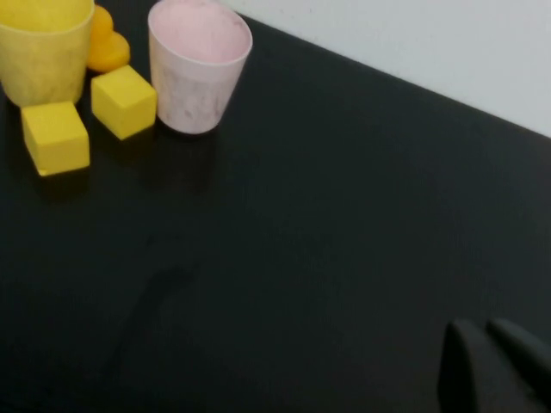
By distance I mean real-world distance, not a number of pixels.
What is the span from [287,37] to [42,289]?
39.2 cm

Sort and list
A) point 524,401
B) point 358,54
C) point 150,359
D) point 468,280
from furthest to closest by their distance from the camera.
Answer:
point 358,54
point 468,280
point 150,359
point 524,401

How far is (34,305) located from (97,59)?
0.780 feet

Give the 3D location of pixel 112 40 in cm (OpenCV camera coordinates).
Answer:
(-14.2, -15.6, 47.7)

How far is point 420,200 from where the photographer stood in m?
0.500

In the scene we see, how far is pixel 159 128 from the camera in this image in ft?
1.511

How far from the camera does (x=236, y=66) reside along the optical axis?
16.22 inches

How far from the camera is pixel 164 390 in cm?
32.6

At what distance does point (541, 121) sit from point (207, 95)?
1.413 feet

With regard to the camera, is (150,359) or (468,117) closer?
(150,359)

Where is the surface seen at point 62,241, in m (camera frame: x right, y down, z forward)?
(-0.144, 0.020, 0.366)

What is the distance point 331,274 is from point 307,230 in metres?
0.045

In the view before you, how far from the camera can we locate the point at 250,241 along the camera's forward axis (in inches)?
16.25

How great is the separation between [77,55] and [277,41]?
256 millimetres

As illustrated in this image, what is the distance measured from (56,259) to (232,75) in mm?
194

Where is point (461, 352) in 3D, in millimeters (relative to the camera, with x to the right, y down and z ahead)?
(37, 27, 101)

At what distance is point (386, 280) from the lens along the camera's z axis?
1.406 ft

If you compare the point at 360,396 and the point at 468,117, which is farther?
the point at 468,117

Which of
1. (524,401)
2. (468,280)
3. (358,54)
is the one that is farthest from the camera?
(358,54)

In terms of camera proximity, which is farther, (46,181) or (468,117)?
(468,117)

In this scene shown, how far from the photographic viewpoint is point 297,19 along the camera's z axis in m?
0.605

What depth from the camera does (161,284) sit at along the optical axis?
0.368 m

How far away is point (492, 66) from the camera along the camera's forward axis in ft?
1.951
